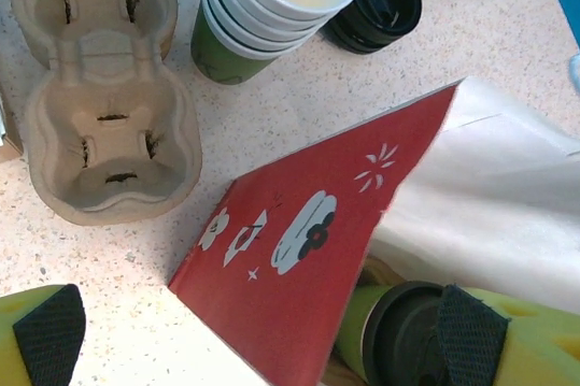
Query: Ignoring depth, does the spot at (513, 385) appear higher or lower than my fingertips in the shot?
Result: In the shot, the spot at (513, 385) appears lower than the fingertips.
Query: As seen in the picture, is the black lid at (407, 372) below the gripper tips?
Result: Yes.
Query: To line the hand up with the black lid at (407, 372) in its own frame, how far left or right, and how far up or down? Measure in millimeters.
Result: It's 91 millimeters right and 165 millimeters down in the gripper's frame.
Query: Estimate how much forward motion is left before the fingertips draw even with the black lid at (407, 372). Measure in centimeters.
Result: The black lid at (407, 372): 10.2 centimeters.
